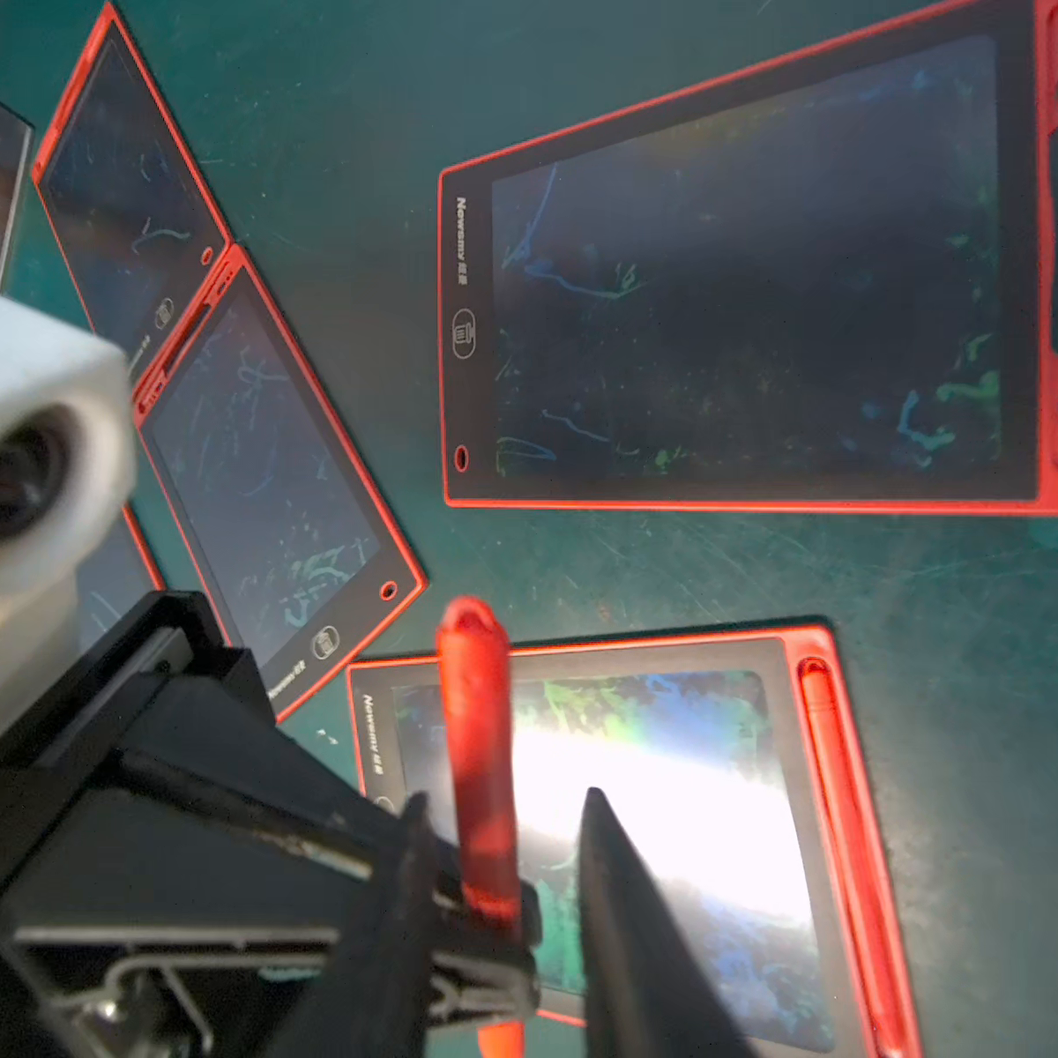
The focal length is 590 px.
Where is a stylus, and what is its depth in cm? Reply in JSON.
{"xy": [471, 633], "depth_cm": 8.6}
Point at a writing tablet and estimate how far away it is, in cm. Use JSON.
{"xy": [777, 288], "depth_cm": 20.6}
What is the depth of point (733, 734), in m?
0.215
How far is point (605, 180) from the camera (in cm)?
23.6
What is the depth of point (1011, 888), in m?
0.178
